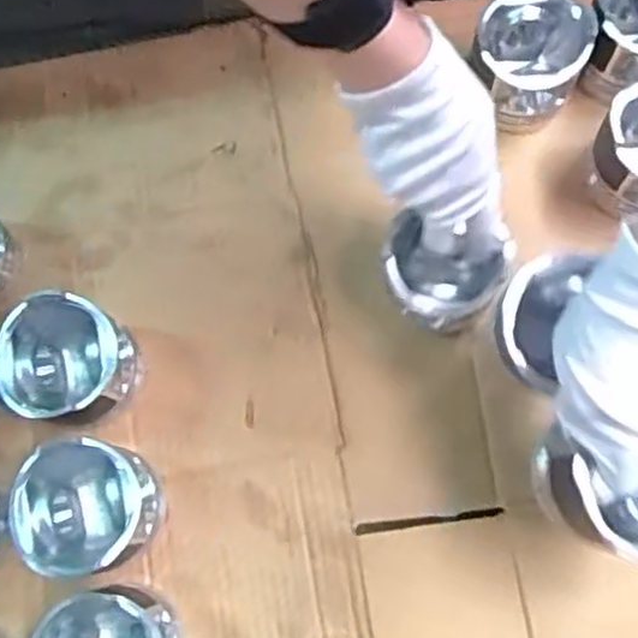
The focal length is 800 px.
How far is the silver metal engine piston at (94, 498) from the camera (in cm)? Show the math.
Endpoints: (6, 509), (163, 509)
True size ≈ 10.4 cm
Apparent size = 163 - 6 = 157 px
Depth = focal length × true size / apparent size = 800 × 10.4 / 157 = 53.0 cm
